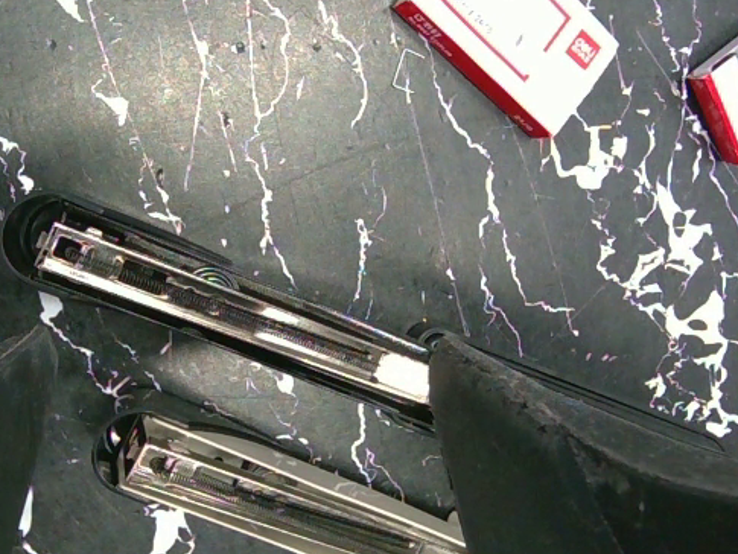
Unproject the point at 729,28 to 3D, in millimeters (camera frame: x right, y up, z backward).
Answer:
(130, 92, -267)

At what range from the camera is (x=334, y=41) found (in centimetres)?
20.8

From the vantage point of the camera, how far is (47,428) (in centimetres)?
19.3

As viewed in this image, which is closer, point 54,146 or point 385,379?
point 54,146

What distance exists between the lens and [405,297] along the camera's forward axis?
0.234 m

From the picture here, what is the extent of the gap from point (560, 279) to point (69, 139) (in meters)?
0.179

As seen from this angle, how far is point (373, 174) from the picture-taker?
0.221 meters

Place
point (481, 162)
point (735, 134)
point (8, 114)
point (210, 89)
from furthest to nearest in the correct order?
point (735, 134) > point (481, 162) > point (210, 89) > point (8, 114)

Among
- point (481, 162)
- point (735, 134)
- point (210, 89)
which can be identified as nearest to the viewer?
point (210, 89)

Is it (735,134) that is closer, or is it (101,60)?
(101,60)

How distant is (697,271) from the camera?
0.925 feet

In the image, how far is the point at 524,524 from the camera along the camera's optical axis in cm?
10.4

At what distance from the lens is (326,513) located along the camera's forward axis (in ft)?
0.692

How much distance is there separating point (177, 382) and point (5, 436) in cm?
9.7

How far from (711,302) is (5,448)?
0.267m

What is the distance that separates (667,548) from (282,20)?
176mm

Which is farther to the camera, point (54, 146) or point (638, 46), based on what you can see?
point (638, 46)

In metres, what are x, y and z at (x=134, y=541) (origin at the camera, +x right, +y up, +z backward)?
(-0.078, -0.089, -0.211)

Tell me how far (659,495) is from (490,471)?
4.6 cm

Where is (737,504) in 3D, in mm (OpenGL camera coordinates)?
(31, -19, -62)

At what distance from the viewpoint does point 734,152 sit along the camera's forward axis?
266 millimetres

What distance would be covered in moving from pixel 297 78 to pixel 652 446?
0.153 metres

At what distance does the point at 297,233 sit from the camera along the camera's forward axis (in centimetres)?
21.5
